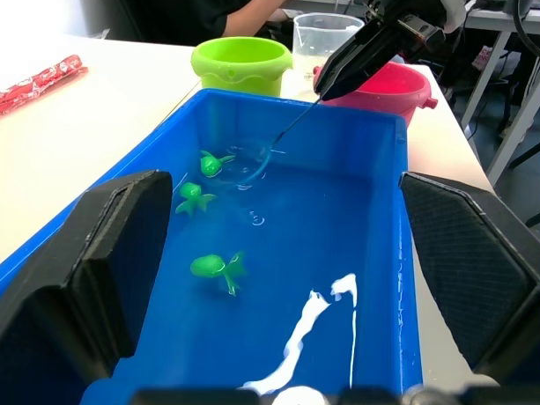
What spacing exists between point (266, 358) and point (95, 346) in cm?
15.2

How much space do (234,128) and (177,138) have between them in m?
0.07

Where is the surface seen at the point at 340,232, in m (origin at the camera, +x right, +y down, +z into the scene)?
(0.056, 0.024, 0.275)

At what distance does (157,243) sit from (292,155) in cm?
26.1

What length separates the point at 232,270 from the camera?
23.7 centimetres

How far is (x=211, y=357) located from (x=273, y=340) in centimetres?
3.7

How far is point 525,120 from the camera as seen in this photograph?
1.14m

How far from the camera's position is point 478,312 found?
66 millimetres

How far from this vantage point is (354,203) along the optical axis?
0.994 feet

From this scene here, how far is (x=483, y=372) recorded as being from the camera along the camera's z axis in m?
0.07

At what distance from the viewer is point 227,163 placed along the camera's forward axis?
35.2 centimetres

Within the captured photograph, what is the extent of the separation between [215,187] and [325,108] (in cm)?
12.3

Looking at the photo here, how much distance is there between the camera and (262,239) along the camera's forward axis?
26.6 cm

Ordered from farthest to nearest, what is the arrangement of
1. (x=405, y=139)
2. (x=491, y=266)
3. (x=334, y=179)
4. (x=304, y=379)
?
(x=334, y=179) > (x=405, y=139) > (x=304, y=379) > (x=491, y=266)

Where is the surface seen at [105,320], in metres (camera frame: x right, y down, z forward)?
(-0.030, 0.021, 0.062)

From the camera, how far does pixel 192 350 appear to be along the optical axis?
0.657 feet

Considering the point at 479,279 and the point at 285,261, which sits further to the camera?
the point at 285,261

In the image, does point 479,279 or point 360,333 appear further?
point 360,333

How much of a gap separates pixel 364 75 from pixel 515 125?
3.921 ft

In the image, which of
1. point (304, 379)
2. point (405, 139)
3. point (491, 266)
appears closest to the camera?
point (491, 266)

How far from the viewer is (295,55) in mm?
506

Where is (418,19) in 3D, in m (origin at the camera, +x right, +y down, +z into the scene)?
(0.103, -0.126, 0.235)
